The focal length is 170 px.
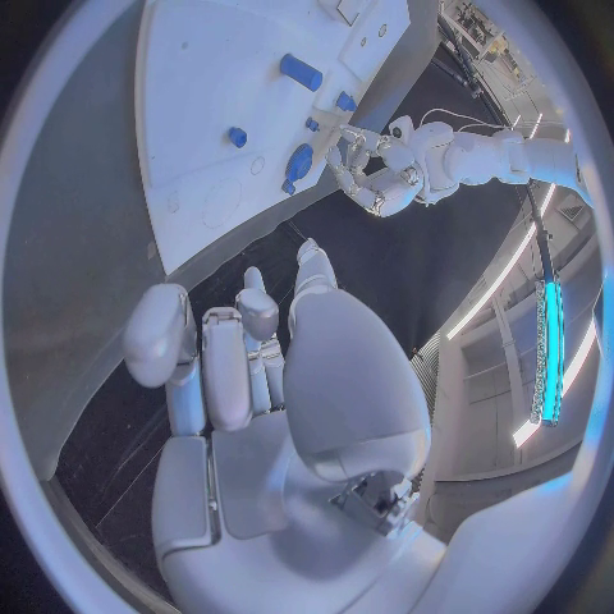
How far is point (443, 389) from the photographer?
4.851 feet

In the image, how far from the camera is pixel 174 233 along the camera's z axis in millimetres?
155

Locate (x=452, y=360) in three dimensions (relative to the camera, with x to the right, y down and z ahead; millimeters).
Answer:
(1946, 563, 1658)

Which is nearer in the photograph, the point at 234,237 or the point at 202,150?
the point at 202,150

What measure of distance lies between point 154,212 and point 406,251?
3.202 feet

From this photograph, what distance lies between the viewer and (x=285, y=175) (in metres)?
0.28

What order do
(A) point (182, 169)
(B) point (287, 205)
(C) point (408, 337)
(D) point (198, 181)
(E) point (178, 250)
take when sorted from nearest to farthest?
(A) point (182, 169)
(D) point (198, 181)
(E) point (178, 250)
(B) point (287, 205)
(C) point (408, 337)

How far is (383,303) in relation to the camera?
927 millimetres

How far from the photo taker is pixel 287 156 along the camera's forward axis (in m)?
0.24

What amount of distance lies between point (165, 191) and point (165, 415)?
71.2 cm

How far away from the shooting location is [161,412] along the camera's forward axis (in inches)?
19.27

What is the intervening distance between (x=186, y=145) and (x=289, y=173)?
19.3 cm

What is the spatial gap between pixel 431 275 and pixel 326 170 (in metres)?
0.76

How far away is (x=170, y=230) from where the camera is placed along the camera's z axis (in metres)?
0.15

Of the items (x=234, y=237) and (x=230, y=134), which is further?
(x=234, y=237)

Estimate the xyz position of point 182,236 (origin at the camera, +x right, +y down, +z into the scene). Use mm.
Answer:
(-141, -66, 169)

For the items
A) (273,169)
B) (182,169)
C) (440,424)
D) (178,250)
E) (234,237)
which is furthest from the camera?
(440,424)

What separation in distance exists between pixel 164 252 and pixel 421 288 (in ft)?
3.49

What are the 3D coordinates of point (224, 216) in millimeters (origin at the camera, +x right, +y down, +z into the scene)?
(-109, -102, 218)

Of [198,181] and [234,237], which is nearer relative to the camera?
[198,181]

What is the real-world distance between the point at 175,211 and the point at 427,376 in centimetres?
198.4

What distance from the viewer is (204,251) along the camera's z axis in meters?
0.23

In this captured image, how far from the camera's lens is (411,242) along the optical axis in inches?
30.17
